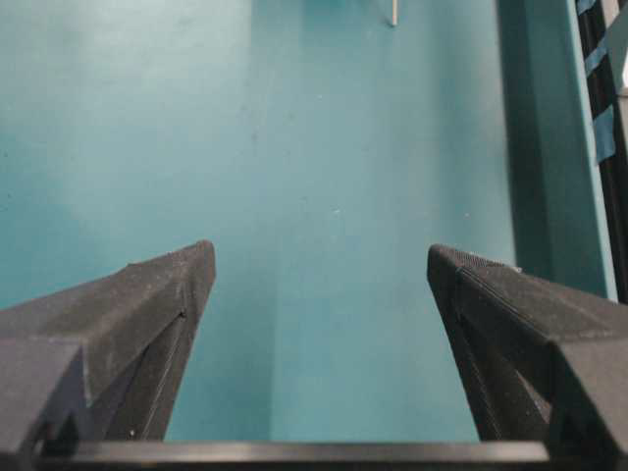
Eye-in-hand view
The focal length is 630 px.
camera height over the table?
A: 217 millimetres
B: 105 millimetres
A

